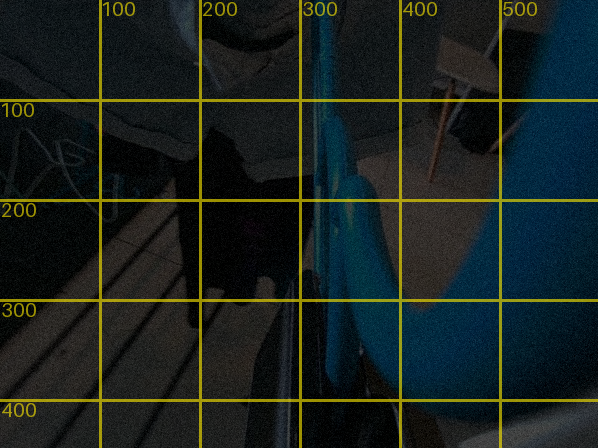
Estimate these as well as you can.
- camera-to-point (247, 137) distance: 37.2 cm
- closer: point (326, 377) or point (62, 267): Point (326, 377)
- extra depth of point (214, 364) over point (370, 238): 76.8 cm
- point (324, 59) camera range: 12.3 cm
